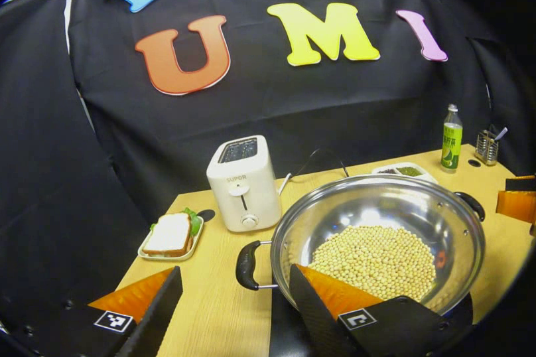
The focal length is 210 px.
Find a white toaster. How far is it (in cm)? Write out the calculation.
Location: (239, 171)
Edge pixels: (213, 192), (274, 178)
Size in pixels = sqrt((274 - 213)^2 + (192 - 178)^2) = 63 px
Actual size ≈ 12.4 cm
Distance from the camera = focal length * actual size / size in pixels = 210 * 12.4 / 63 = 41.3 cm
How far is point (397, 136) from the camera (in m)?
0.622
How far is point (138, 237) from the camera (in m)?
0.785
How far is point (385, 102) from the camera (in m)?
0.569
